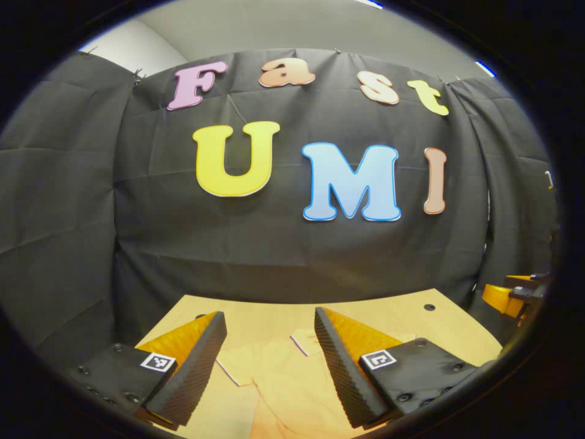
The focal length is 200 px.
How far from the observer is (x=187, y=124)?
707mm

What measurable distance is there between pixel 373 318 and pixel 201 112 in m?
1.240

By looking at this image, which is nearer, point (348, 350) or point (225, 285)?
point (348, 350)

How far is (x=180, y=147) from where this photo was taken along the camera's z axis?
70.4 cm

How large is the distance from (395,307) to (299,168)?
76.4cm

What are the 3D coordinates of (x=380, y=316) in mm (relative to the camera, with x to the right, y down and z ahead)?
(357, 418, 618)

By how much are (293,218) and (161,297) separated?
0.735m

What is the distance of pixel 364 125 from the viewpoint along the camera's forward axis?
0.699 m

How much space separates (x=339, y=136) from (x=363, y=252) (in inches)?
21.02

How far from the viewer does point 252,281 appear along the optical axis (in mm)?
726

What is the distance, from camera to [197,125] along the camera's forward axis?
71.3 cm

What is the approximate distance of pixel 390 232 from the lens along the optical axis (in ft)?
2.435

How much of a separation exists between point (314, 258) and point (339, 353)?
66.2 centimetres

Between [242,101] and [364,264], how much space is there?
38.07 inches

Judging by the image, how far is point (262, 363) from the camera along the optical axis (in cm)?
38.0

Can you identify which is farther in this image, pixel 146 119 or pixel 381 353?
pixel 146 119

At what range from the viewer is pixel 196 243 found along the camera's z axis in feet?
2.325

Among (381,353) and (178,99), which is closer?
(381,353)

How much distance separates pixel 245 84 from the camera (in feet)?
2.311

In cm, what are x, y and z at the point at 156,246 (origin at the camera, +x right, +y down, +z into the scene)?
(-58.3, 13.2, 68.9)

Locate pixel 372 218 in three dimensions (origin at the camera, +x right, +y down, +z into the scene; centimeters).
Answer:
(31.5, -0.6, 72.5)
